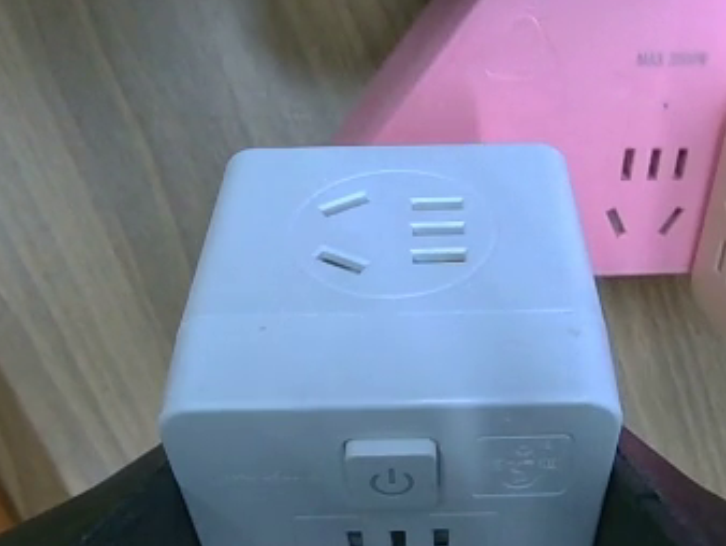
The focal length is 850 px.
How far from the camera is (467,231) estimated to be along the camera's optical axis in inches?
4.91

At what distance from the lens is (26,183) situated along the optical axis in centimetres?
21.7

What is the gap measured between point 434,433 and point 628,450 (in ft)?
0.101

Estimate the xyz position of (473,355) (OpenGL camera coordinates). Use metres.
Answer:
(0.014, -0.011, -0.107)

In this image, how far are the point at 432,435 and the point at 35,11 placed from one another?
0.534ft

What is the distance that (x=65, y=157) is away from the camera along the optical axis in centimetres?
21.7

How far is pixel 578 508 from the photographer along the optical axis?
0.373ft

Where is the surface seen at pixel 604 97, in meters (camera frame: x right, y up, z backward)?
(0.052, 0.037, -0.179)

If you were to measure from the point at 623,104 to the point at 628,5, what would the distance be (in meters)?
0.020

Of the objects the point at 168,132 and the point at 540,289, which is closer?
the point at 540,289

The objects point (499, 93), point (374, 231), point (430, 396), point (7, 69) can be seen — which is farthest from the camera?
point (7, 69)

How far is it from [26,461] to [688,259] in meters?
0.172

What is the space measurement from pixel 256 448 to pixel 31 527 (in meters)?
0.027

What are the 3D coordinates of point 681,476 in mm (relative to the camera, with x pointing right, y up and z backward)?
(41, -26, -105)

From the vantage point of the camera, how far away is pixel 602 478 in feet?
0.361

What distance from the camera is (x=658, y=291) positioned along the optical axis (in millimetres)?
229

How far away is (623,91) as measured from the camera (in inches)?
7.02

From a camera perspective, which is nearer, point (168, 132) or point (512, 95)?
point (512, 95)

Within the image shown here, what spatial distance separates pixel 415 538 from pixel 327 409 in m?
0.028

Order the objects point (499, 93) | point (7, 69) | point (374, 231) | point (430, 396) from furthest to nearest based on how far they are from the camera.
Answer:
point (7, 69)
point (499, 93)
point (374, 231)
point (430, 396)

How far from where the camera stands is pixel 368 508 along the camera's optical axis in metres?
0.113

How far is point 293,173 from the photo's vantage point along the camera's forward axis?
13.8 centimetres
